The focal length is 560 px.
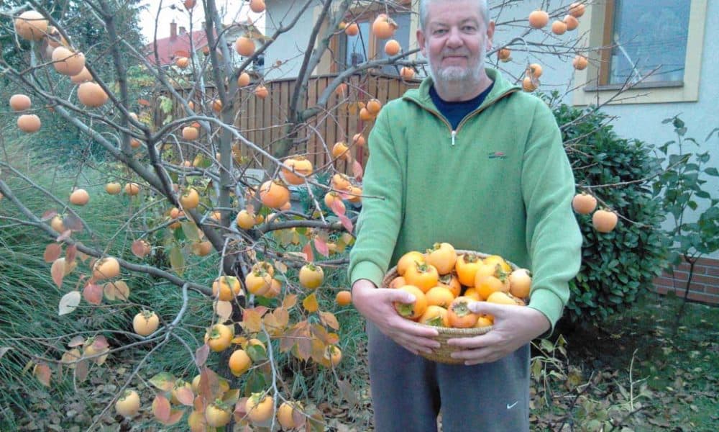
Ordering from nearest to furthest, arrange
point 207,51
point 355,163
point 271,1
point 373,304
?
point 373,304
point 355,163
point 207,51
point 271,1

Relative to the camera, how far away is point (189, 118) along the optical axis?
1572 mm

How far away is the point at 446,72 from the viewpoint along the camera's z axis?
151 centimetres

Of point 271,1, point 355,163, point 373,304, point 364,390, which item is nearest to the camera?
point 373,304

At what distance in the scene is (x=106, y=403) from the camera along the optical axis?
324 cm

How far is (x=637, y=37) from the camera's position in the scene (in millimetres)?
5004

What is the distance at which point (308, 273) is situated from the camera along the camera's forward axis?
1676 mm

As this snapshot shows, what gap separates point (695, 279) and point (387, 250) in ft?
14.4

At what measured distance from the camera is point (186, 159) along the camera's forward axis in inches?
135

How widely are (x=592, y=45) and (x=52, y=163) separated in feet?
16.4

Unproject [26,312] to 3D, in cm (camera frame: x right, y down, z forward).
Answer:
(-186, 53, 309)

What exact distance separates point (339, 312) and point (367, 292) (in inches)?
87.0

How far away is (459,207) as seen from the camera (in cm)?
152

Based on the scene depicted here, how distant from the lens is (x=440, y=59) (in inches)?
59.6

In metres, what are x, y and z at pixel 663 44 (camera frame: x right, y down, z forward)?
(2.68, -1.51, 4.88)

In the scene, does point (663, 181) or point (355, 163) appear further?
point (663, 181)

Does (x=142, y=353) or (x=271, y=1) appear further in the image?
(x=271, y=1)

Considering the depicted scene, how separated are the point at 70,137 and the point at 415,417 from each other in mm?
6135

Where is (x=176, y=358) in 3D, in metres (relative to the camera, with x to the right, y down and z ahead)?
(-1.18, 0.92, 3.59)

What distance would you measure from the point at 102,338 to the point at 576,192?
206 centimetres

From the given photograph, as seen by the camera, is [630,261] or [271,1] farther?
[271,1]

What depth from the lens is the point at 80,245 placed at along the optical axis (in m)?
1.81

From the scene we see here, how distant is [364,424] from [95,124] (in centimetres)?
377
